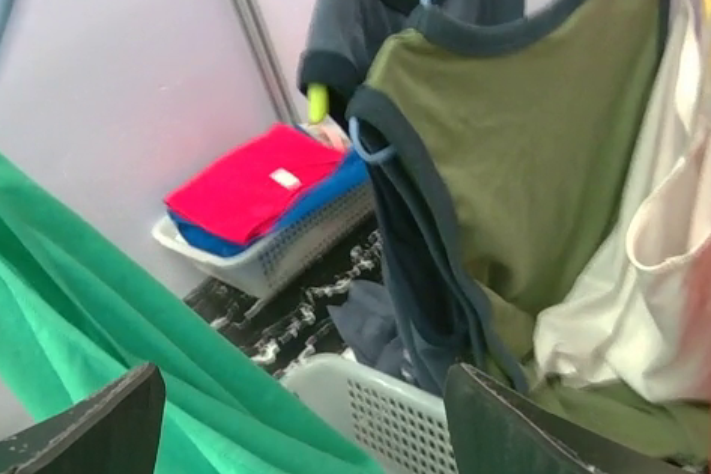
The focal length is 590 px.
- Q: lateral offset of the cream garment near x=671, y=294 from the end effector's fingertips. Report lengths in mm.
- 227 millimeters right
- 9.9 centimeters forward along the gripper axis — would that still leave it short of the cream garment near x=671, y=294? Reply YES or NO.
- YES
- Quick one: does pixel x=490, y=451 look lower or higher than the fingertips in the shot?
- lower
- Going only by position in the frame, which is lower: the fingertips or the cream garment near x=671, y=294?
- the fingertips
